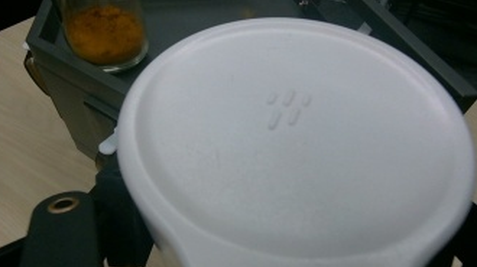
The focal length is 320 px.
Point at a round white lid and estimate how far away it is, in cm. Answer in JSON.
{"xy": [295, 158], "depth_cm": 7.1}
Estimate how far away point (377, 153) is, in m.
0.072
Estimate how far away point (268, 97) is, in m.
0.083
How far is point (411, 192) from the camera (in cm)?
6.6
